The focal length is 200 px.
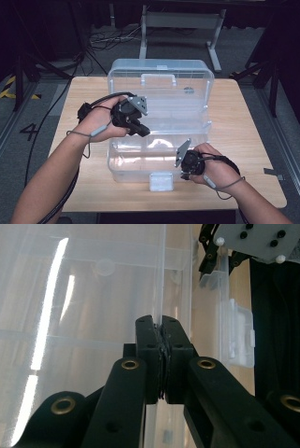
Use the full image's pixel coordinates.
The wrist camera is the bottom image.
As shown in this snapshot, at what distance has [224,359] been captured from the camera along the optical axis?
0.197 metres

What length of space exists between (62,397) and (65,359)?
0.510 feet

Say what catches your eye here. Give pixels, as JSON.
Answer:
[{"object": "box", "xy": [160, 280]}]

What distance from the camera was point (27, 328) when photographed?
20.7 cm

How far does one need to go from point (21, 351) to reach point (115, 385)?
0.180 meters

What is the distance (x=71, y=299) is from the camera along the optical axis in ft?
0.730

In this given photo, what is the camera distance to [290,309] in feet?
1.066

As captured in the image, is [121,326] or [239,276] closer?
[121,326]

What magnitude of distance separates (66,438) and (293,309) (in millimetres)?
371

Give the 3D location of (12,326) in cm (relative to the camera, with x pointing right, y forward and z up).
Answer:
(-14.4, 20.5, 1.0)

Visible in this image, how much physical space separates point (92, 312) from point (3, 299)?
0.097m

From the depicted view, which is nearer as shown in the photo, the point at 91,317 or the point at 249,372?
the point at 91,317

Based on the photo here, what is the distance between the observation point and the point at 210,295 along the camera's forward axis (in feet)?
0.792

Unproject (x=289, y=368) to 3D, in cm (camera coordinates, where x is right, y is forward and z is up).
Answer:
(20.1, 30.1, -4.7)

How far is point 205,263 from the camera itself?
23.1 cm

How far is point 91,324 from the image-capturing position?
0.218 metres

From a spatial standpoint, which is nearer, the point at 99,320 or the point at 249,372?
the point at 99,320

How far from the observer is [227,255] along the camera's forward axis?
8.74 inches
